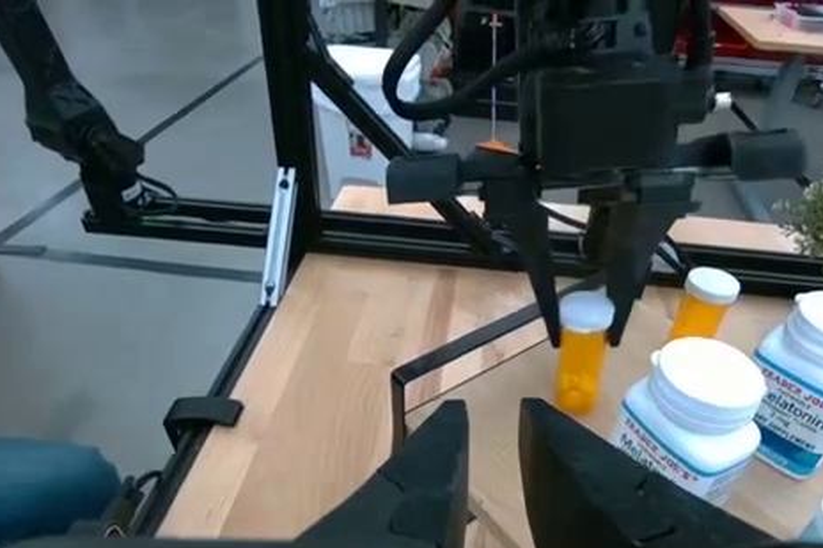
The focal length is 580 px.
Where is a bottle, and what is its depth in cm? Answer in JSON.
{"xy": [820, 353], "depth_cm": 24.5}
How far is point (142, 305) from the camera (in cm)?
193.1
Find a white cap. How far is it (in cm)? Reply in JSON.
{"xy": [710, 284], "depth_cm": 30.4}
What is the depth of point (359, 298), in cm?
62.2
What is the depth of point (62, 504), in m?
0.66
